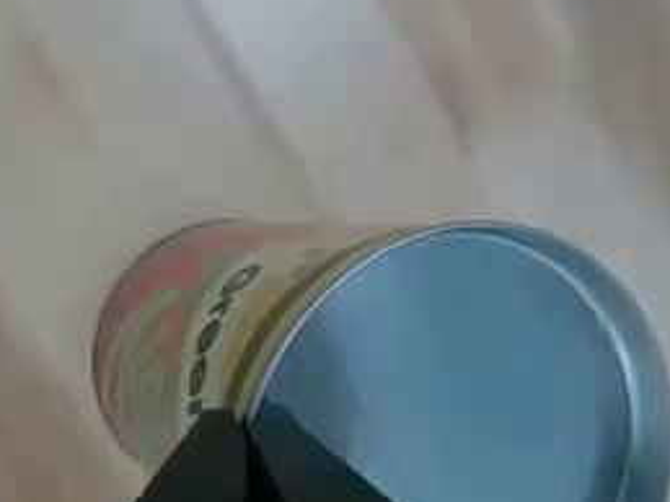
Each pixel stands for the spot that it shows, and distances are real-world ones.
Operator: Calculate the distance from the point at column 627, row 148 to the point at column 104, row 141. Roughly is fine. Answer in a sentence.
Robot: My estimate is 159 millimeters.
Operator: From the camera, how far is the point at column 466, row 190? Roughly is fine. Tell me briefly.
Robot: Looks like 268 millimeters.
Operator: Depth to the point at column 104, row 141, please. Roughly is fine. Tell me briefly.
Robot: Approximately 232 millimeters.
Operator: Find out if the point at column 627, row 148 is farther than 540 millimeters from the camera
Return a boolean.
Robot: False
